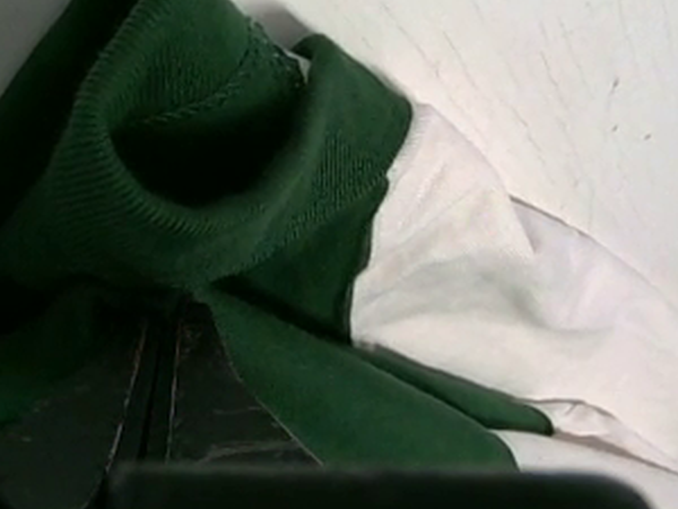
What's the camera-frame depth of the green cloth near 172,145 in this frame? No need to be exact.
6 inches
